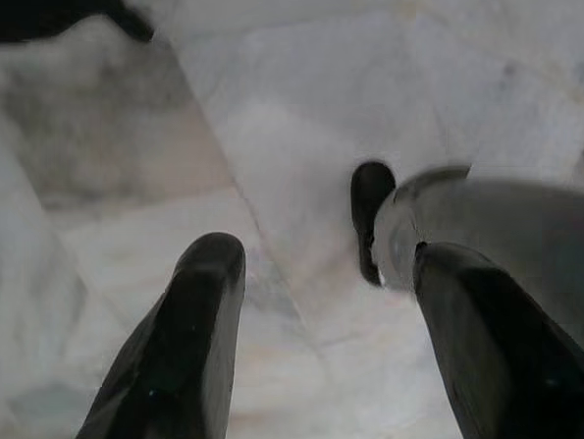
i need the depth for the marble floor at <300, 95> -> 61.3 cm
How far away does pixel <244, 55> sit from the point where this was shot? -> 61.0 cm
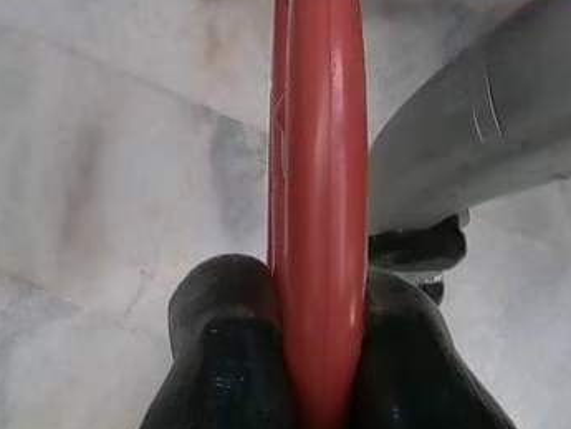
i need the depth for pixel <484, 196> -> 45.0 cm
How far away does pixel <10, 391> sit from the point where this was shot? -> 81.7 cm
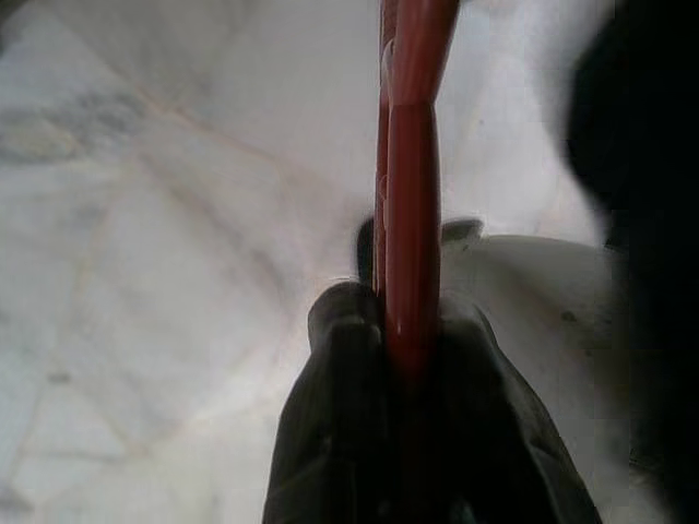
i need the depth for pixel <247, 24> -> 58.3 cm
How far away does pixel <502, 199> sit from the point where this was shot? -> 61.3 cm
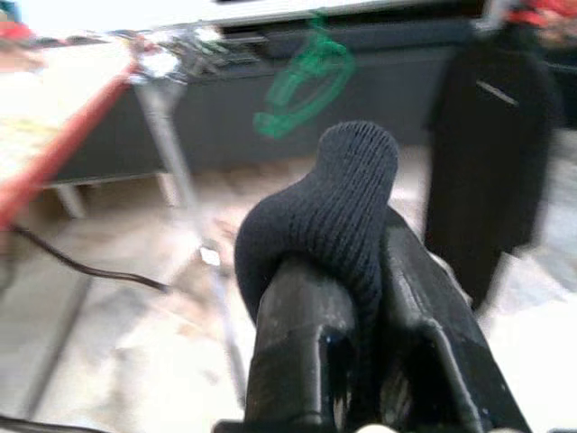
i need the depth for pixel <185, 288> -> 124.6 cm
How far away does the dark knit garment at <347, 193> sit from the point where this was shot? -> 6.9 cm
